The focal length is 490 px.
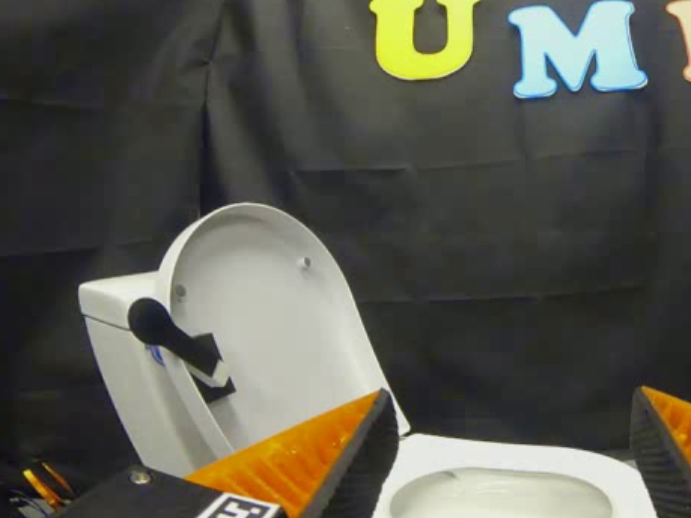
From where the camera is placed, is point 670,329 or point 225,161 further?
point 225,161

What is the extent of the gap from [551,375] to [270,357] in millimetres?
994

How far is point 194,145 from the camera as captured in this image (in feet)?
5.023

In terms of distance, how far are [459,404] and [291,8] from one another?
1.583m

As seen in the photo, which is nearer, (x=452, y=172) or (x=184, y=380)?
(x=184, y=380)

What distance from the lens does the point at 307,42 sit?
144.5 cm

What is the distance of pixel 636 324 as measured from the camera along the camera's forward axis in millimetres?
1190

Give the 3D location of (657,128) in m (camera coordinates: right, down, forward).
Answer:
(0.858, -0.410, 1.104)

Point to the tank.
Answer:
(130,368)

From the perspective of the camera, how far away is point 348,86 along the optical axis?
1.451m

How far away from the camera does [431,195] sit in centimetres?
140.5

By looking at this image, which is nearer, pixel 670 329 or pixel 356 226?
pixel 670 329

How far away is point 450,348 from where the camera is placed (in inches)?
56.22

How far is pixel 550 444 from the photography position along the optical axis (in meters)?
1.338

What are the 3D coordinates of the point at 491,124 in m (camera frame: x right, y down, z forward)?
(0.416, -0.450, 1.315)

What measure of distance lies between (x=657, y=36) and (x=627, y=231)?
688 millimetres

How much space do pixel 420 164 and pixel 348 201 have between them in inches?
10.18

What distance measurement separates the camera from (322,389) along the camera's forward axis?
2.319 feet
